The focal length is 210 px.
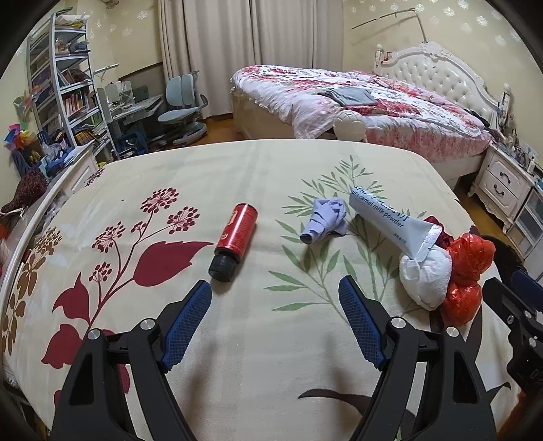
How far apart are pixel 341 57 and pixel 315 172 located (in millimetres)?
3337

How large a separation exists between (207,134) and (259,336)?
2.41 meters

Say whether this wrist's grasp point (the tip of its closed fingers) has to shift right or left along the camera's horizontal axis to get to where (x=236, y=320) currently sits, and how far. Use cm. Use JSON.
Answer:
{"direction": "left", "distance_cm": 2.6}

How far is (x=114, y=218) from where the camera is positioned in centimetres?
22.9

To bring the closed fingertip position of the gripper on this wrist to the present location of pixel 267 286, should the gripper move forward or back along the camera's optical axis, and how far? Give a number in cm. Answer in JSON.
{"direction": "forward", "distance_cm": 2.6}

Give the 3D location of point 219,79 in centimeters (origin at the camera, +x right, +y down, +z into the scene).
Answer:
(-67.1, -187.0, 208.3)

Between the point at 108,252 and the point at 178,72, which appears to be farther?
the point at 178,72

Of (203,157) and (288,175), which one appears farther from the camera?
(203,157)

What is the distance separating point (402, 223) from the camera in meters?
0.15

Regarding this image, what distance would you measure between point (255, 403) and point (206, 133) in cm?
249.1

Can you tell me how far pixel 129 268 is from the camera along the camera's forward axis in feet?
0.56

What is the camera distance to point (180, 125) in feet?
6.96

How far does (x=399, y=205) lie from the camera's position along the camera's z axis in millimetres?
218

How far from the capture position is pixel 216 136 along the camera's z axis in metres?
2.06

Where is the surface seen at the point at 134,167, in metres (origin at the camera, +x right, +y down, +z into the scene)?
(-0.277, -0.121, 0.337)

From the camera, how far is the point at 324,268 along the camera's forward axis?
0.17 metres

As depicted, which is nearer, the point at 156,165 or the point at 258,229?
the point at 258,229

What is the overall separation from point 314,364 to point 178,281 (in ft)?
0.41

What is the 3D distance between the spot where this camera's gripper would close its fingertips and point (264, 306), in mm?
28

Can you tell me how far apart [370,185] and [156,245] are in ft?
0.86

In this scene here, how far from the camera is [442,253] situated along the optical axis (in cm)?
12.1

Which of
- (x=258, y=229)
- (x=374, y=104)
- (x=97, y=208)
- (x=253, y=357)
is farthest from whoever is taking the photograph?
(x=374, y=104)

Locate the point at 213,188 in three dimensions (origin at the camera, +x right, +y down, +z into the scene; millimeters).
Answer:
(-75, -50, 255)

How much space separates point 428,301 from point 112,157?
1955mm

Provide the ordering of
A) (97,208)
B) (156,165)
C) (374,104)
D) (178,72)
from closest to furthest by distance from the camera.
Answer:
(97,208), (156,165), (374,104), (178,72)

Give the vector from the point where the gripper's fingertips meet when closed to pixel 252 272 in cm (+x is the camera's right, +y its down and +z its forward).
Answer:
(-1.6, 0.1, 3.6)

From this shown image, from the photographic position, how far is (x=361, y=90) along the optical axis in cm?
60.0
